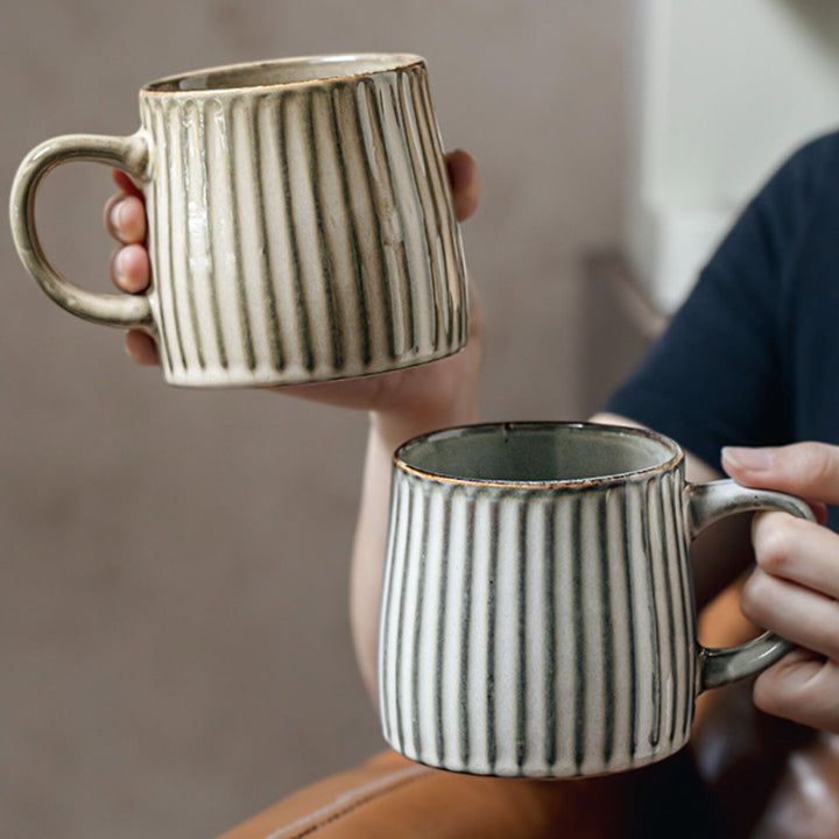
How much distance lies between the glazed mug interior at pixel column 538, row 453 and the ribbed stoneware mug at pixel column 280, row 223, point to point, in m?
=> 0.104 metres
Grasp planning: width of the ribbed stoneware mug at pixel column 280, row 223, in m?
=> 0.127 metres
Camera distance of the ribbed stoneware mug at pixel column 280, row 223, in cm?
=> 46.9 centimetres
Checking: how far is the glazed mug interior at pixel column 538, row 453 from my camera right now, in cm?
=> 50.2 centimetres
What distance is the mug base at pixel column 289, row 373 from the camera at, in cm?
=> 47.8 centimetres
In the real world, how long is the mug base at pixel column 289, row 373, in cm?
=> 8.6 centimetres
